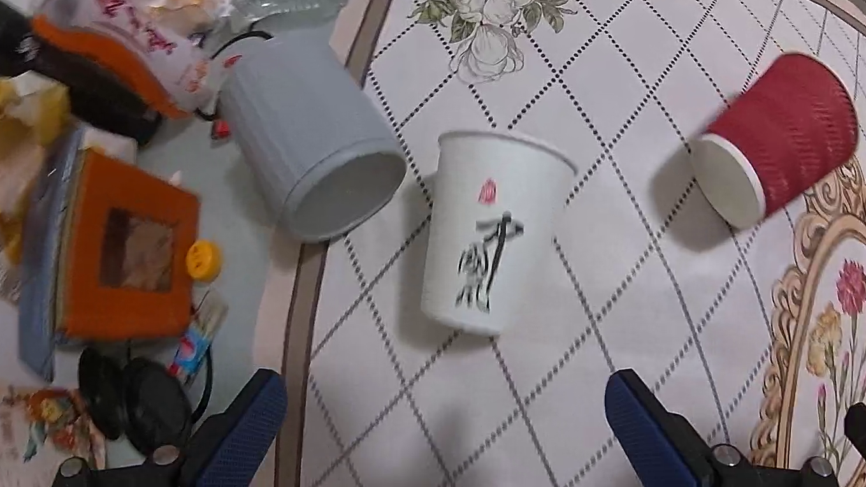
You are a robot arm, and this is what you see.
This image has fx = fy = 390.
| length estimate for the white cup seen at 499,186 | 9.0 centimeters. |
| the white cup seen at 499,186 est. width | 5.7 centimeters. |
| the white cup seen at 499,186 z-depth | 16.6 centimeters. |
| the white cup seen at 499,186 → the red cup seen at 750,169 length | 13.6 centimeters. |
